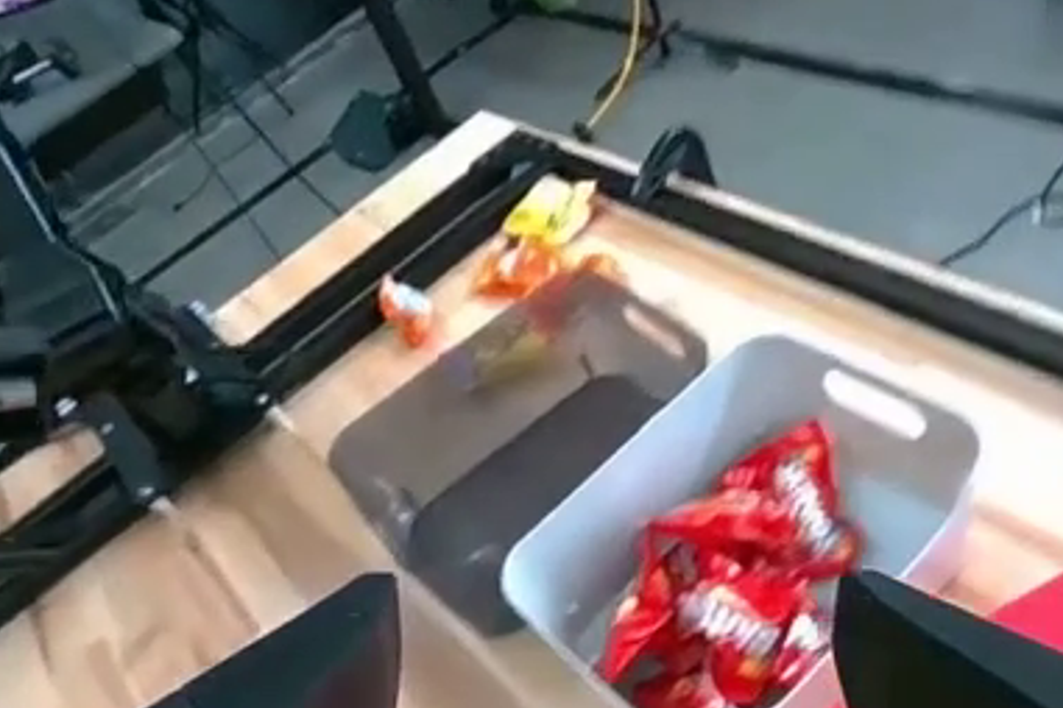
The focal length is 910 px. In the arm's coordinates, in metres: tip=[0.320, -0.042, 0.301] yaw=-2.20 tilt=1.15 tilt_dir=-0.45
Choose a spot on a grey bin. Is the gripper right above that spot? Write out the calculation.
Grey bin: at (779, 383)
Going straight down, the gripper lands: below the picture
Offset right in the picture ≈ 0.019 m
Offset up in the picture ≈ 0.293 m
Picture right, in the arm's axes = (cos(yaw), sin(yaw)) = (cos(-2.20), sin(-2.20)) = (-0.589, -0.808)
Picture up, in the arm's axes = (-sin(yaw), cos(yaw)) = (0.808, -0.589)
Move = offset right × picture right + offset up × picture up = 0.019 × (-0.589, -0.808) + 0.293 × (0.808, -0.589) = (0.226, -0.188) m
Goal = tip + move = (0.320, -0.042) + (0.226, -0.188) = (0.546, -0.230) m
Distance to move = √(0.226² + (-0.188)²) = 0.294 m
Lined up (within 0.02 m)? 0.294 ≥ 0.02, so no
